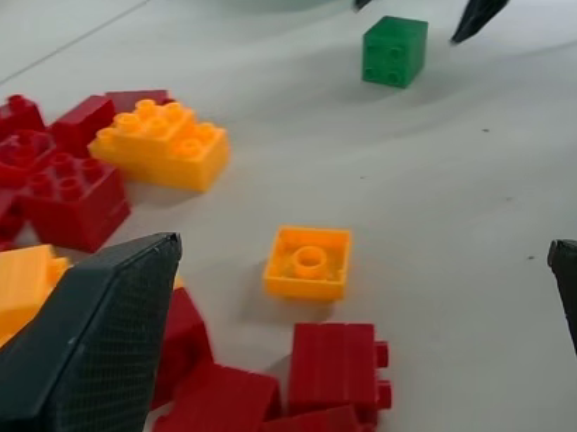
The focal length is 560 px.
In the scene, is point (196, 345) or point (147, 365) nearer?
point (147, 365)

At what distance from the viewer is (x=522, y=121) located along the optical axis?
0.311m

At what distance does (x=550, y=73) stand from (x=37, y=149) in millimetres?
311

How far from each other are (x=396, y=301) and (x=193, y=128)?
0.139 m

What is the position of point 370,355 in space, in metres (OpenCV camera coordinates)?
(0.026, 0.044, 0.172)

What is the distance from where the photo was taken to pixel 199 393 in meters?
0.174

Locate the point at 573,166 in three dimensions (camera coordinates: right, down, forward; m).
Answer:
(0.146, -0.025, 0.274)

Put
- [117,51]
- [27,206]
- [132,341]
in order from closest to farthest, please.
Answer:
[132,341]
[27,206]
[117,51]

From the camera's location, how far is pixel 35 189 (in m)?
0.243

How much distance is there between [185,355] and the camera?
0.605ft

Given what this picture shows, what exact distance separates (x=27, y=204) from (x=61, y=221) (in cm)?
1.7

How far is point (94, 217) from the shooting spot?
0.804 feet

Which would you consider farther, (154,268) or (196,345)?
(196,345)

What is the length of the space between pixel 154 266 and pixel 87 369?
26 mm

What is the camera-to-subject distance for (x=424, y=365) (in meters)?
0.184

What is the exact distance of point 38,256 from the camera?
201 mm

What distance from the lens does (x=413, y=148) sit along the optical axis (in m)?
0.296

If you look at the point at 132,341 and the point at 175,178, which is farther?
the point at 175,178

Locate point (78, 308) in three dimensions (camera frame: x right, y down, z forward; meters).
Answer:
(-0.026, 0.011, 0.070)

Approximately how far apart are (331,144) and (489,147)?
3.36 inches

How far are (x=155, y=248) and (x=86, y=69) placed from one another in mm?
363

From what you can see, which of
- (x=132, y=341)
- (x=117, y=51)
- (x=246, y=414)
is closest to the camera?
(x=132, y=341)

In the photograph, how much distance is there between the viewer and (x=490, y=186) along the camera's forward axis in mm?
265
